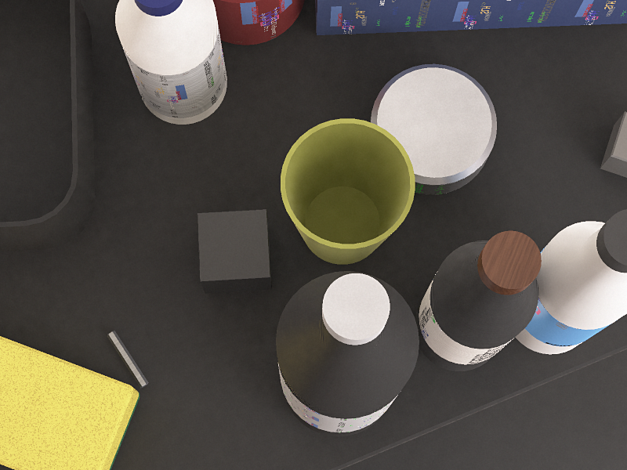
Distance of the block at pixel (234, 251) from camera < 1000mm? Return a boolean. true
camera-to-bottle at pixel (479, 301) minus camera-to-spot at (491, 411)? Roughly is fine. My estimate is -1035mm.
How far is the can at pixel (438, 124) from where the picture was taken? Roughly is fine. The depth is 880mm.
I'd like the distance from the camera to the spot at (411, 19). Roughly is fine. It's roughly 908mm from the lens.
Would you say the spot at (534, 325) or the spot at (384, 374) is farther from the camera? I'd go with the spot at (534, 325).
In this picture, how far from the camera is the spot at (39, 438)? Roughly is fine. The depth is 830mm.
